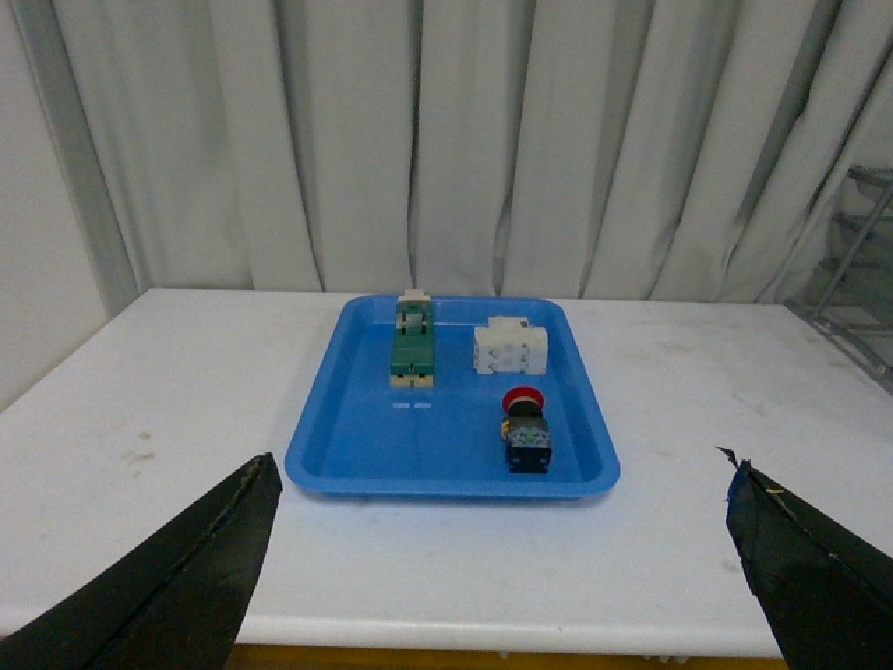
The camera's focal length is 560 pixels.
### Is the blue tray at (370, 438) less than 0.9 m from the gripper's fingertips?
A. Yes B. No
A

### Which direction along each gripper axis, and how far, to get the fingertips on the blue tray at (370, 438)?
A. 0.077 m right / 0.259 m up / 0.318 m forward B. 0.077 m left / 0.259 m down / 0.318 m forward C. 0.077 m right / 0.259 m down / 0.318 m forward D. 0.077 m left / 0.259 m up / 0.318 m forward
B

